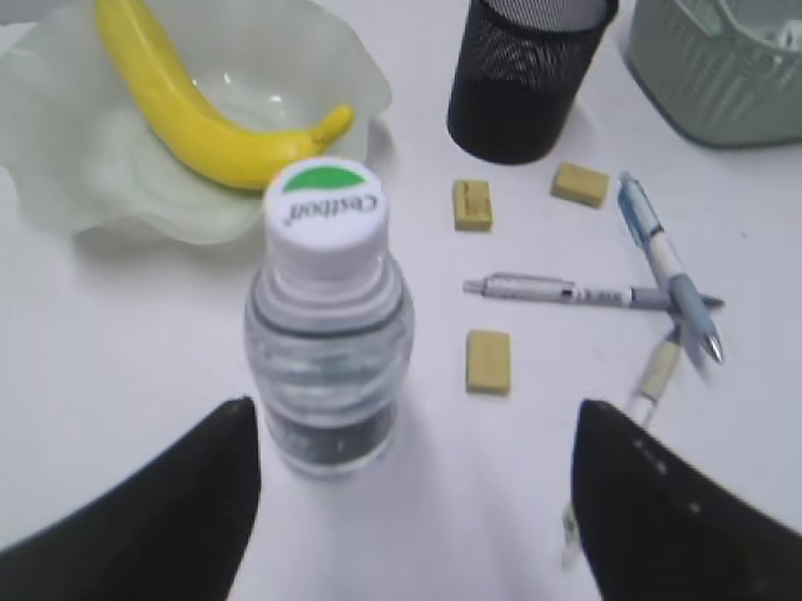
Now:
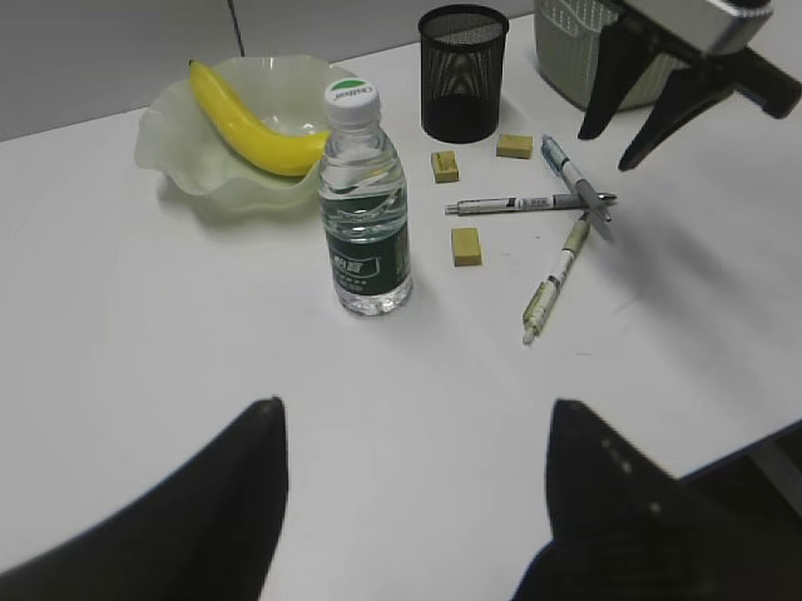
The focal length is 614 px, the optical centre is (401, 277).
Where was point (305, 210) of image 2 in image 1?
[249, 253]
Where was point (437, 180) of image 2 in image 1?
[458, 227]
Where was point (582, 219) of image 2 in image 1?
[671, 340]
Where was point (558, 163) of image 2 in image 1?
[644, 229]
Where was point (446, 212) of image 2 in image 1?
[465, 288]
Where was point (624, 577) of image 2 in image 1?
on the gripper
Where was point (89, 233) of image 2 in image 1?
out of view
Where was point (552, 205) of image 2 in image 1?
[627, 303]
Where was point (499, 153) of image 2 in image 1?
[556, 192]
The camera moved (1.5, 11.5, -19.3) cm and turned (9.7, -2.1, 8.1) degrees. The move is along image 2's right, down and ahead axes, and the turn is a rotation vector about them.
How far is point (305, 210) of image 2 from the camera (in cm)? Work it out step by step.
Match in image 1: (249, 253)
Lens distortion: small
Without the rotation = (249, 253) rotated by (-9.7, 2.1, -8.1) degrees = (277, 377)
Parallax in y = 377 - 210 = 167 px
Pixels from centre = 377 - 277 = 100 px
Depth = (focal length × move down - pixels from centre × move ahead) / parallax = (614 × 11.5 - 100 × (-19.3)) / 167 = (7061 - (-1930)) / 167 = 8991 / 167 = 53.8 cm
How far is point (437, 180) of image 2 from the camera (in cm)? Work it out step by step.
Match in image 1: (458, 227)
Lens distortion: small
Without the rotation = (458, 227) rotated by (-9.7, 2.1, -8.1) degrees = (480, 322)
Parallax in y = 322 - 180 = 142 px
Pixels from centre = 322 - 277 = 45 px
Depth = (focal length × move down - pixels from centre × move ahead) / parallax = (614 × 11.5 - 45 × (-19.3)) / 142 = (7061 - (-868.5)) / 142 = 7929.5 / 142 = 55.8 cm
